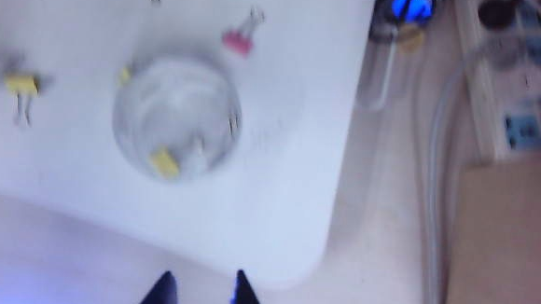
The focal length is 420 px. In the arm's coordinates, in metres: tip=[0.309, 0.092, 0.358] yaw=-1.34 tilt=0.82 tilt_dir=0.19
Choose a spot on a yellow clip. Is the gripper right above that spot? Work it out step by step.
Yellow clip: at (160, 159)
Spot straight below the gripper: (224, 241)
Offset right in the image ≈ -0.060 m
Offset up in the image ≈ 0.069 m
Image right, in the arm's axes = (cos(yaw), sin(yaw)) = (cos(-1.34), sin(-1.34)) = (0.229, -0.973)
Image up, in the arm's axes = (-sin(yaw), cos(yaw)) = (0.973, 0.229)
Move = offset right × image right + offset up × image up = -0.060 × (0.229, -0.973) + 0.069 × (0.973, 0.229) = (0.053, 0.074) m
New position = tip + move = (0.309, 0.092) + (0.053, 0.074) = (0.362, 0.166) m
Distance to move = √(0.053² + 0.074²) = 0.091 m
Lined up (within 0.02 m)? 0.091 ≥ 0.02, so no
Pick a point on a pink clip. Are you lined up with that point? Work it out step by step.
Pink clip: at (237, 40)
Spot straight below the gripper: (224, 241)
Offset right in the image ≈ 0.005 m
Offset up in the image ≈ 0.181 m
Image right, in the arm's axes = (cos(yaw), sin(yaw)) = (cos(-1.34), sin(-1.34)) = (0.229, -0.973)
Image up, in the arm's axes = (-sin(yaw), cos(yaw)) = (0.973, 0.229)
Move = offset right × image right + offset up × image up = 0.005 × (0.229, -0.973) + 0.181 × (0.973, 0.229) = (0.177, 0.037) m
New position = tip + move = (0.309, 0.092) + (0.177, 0.037) = (0.486, 0.129) m
Distance to move = √(0.177² + 0.037²) = 0.181 m
Lined up (within 0.02 m)? 0.181 ≥ 0.02, so no
